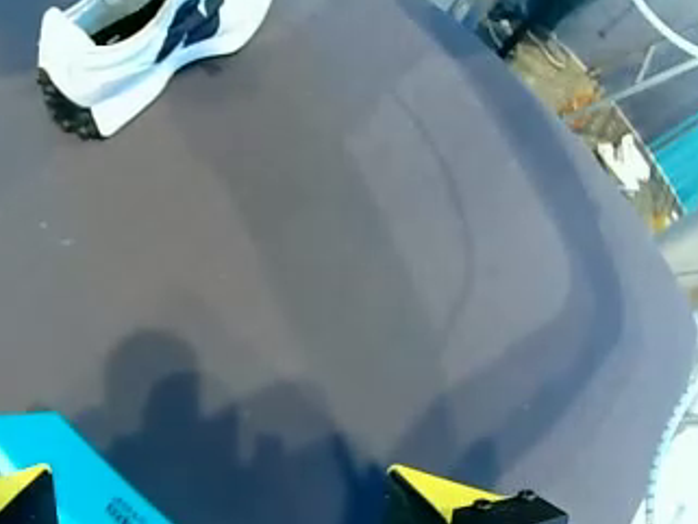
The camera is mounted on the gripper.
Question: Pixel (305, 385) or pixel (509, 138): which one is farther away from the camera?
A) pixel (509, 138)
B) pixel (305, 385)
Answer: A) pixel (509, 138)

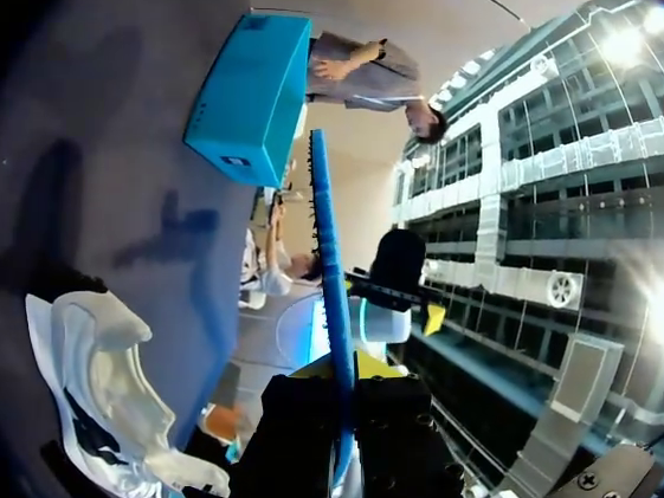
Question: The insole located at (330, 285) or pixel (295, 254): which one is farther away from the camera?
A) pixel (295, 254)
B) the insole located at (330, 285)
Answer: A) pixel (295, 254)

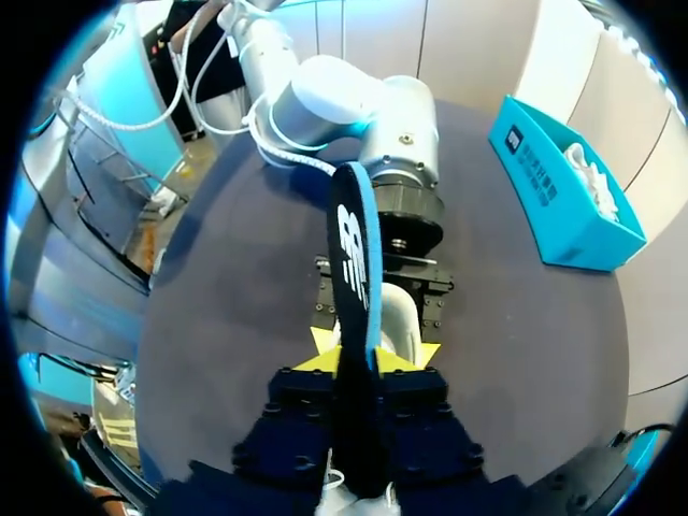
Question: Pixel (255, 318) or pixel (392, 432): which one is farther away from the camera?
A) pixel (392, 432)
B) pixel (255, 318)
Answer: B) pixel (255, 318)

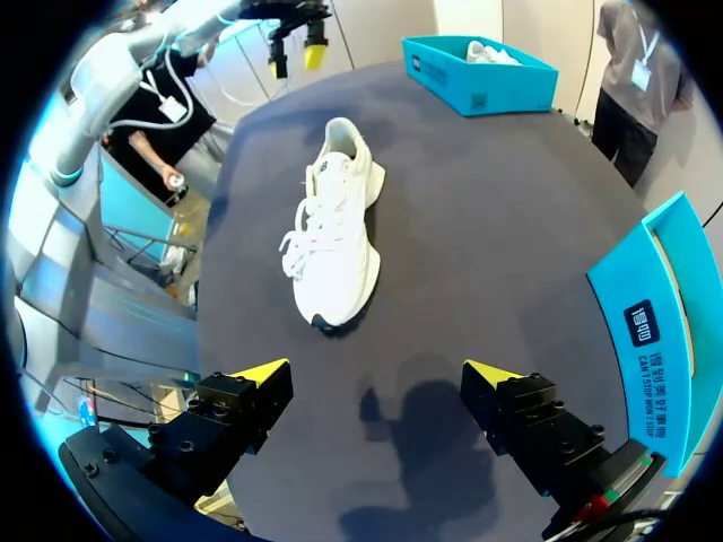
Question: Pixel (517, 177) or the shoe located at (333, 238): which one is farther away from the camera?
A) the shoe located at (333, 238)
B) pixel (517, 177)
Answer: B) pixel (517, 177)

